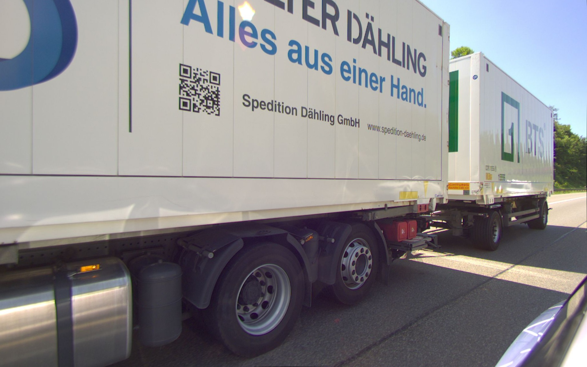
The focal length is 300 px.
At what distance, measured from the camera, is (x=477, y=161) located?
6.16 meters

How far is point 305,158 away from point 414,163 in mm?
2114

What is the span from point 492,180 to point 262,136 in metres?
5.90

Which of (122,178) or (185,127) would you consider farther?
(185,127)

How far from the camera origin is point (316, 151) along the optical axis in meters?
2.99

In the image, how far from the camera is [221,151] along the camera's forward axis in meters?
2.34

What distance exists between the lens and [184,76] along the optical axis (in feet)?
7.06

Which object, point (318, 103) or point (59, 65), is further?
point (318, 103)

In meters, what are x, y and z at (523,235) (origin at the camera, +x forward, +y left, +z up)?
(8.53, -6.59, -1.51)

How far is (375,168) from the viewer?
368 centimetres

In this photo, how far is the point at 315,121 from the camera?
304cm

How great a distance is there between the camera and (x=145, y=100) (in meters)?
2.00

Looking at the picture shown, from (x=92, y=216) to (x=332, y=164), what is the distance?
2149mm

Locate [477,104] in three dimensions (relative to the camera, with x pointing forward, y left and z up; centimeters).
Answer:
(616, -380, 147)

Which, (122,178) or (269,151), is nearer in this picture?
(122,178)

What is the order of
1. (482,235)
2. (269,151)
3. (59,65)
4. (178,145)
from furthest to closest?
(482,235) > (269,151) > (178,145) > (59,65)

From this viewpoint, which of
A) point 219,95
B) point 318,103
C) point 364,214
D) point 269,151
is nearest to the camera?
point 219,95

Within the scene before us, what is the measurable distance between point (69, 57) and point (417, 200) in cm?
426

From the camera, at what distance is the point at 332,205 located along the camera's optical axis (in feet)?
10.7

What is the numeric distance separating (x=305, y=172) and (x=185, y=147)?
1178mm

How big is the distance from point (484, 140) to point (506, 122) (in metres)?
1.56

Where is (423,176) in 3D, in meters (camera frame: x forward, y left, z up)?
(4.43, -1.95, 0.05)

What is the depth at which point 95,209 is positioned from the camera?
1.81 meters
